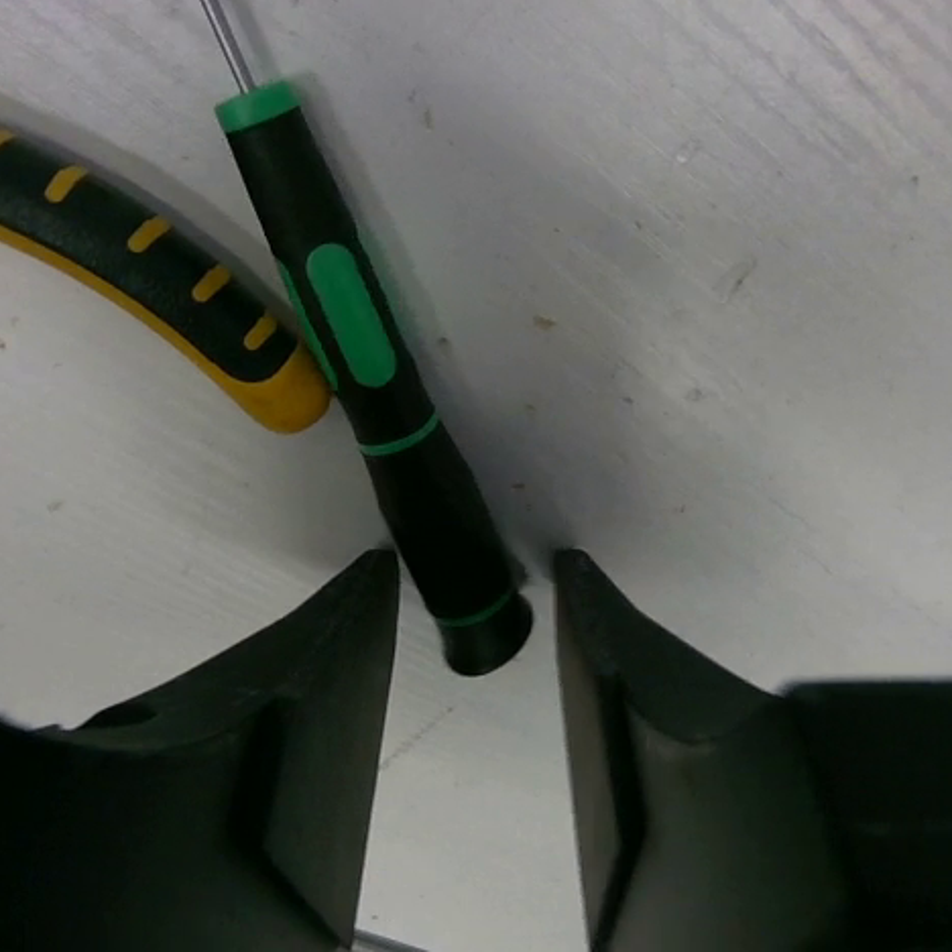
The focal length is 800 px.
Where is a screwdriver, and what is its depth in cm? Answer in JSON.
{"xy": [430, 499], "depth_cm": 12.6}
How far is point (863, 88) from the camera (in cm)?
10.0
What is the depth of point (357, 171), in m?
0.105
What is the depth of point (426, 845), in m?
0.207
